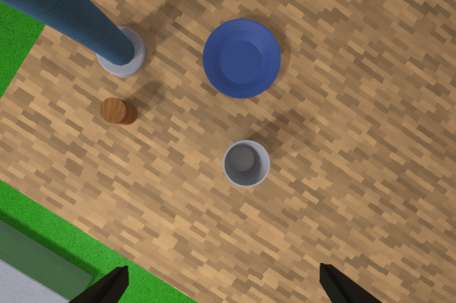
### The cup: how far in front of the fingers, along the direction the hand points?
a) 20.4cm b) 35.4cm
b

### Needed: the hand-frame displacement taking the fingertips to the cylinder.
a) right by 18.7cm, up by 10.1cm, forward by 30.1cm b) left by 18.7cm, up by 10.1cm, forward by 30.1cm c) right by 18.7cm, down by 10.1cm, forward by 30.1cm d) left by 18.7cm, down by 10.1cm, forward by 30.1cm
b

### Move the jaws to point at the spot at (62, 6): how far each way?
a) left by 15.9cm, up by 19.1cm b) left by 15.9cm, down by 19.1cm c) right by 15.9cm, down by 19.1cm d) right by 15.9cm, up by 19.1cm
a

